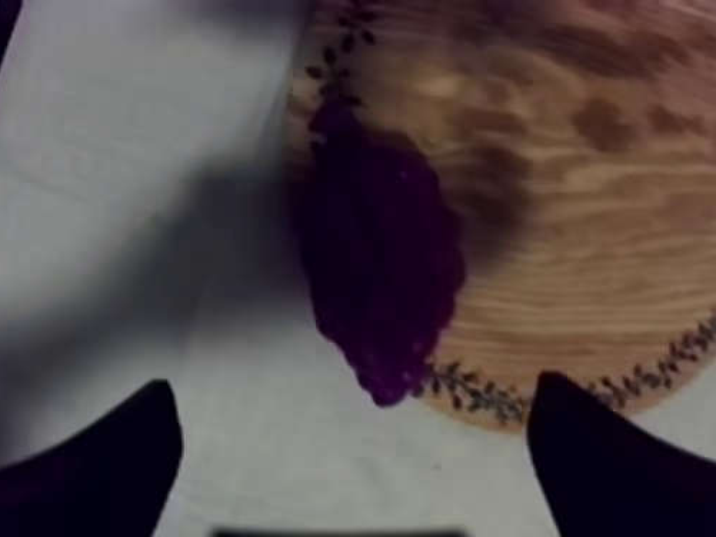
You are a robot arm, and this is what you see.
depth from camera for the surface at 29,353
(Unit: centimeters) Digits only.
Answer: 25.0
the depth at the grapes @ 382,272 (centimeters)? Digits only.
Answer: 20.7
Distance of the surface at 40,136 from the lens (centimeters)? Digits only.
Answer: 22.3
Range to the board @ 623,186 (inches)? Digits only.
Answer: 10.3
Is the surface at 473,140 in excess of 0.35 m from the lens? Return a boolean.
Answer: False
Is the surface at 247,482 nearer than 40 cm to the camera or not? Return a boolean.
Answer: True
